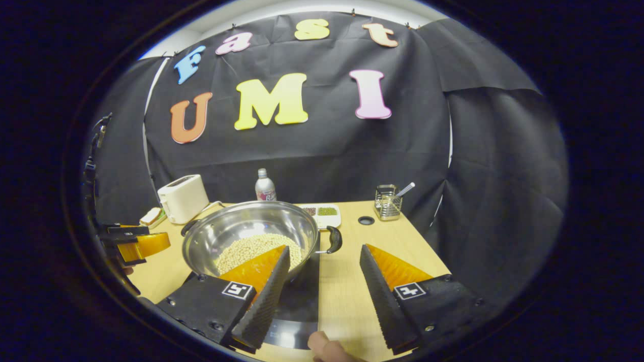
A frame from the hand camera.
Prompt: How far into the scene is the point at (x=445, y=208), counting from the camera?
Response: 28 in

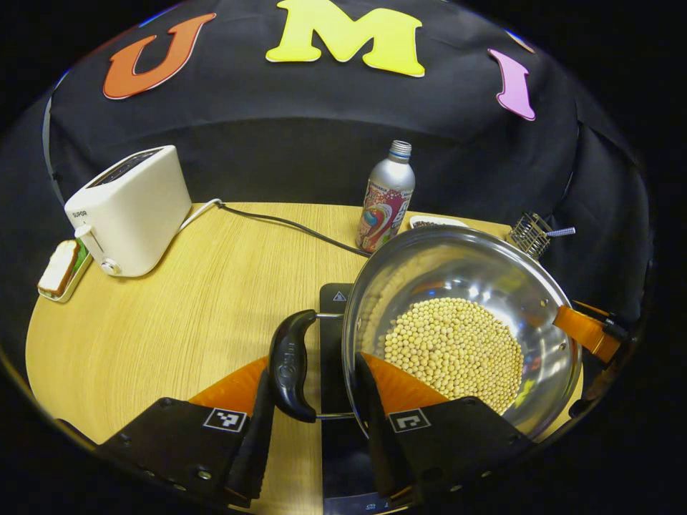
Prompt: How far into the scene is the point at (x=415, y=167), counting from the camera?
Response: 20 in

